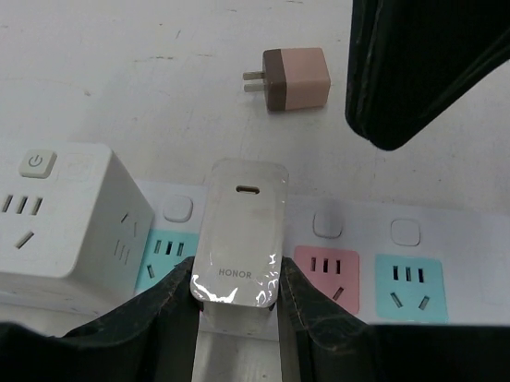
Would a camera move just long enough to touch the white charger located at [236, 267] be too short to touch the white plastic power strip located at [477, 248]?
Yes
If you set aside whichever of the white charger located at [236, 267] and the plug located at [294, 77] is farther from the camera, is the plug located at [294, 77] what remains?
No
Camera's view: is rightward or leftward the way to push the white plastic power strip located at [477, 248] so it ends up touching the plug located at [294, 77]?
Leftward
If crop_x is updated from the white plastic power strip located at [477, 248]'s center x to the plug located at [294, 77]'s center x, does the crop move toward the right or left?
Left
